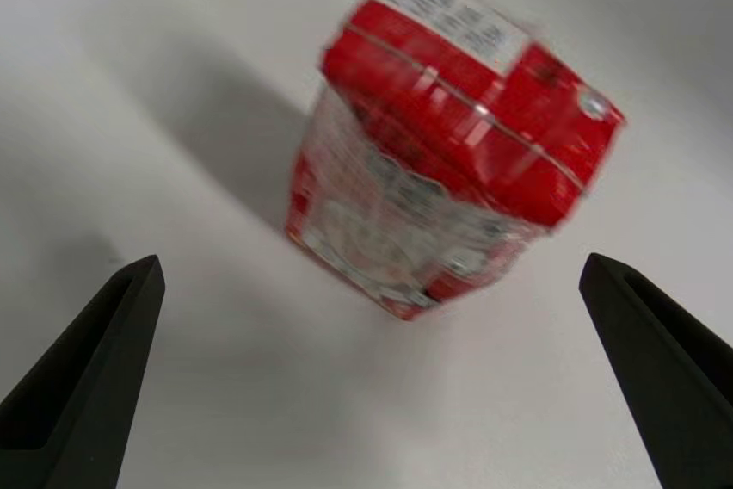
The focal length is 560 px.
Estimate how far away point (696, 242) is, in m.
0.182
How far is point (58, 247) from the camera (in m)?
0.163
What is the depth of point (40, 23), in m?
0.177
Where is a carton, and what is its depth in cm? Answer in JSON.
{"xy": [446, 153], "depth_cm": 8.7}
